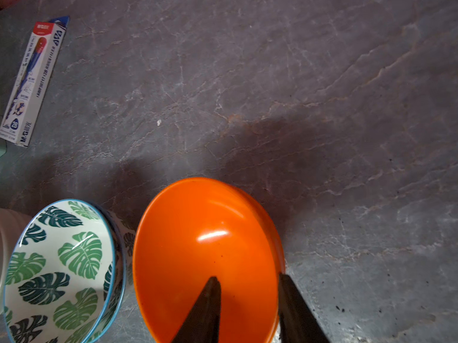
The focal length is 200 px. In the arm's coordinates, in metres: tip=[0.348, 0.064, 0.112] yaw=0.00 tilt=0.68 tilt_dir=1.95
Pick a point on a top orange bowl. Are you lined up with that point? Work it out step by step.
Top orange bowl: at (199, 247)
Spot straight below the gripper: (278, 249)
Error right in the image ~ -0.060 m
Error up in the image ~ 0.005 m
Image right, in the arm's axes = (cos(yaw), sin(yaw)) = (cos(0.00), sin(0.00)) = (1.000, 0.000)
Image up, in the arm's axes = (-sin(yaw), cos(yaw)) = (0.000, 1.000)
Move = error right * image right + error up * image up = -0.060 * (1.000, 0.000) + 0.005 * (0.000, 1.000) = (-0.060, 0.005) m
Goal = tip + move = (0.348, 0.064) + (-0.060, 0.005) = (0.288, 0.069) m
Distance to move = sqrt((-0.060)**2 + 0.005**2) = 0.060 m
Lined up (within 0.02 m)? 0.060 >= 0.02, so no
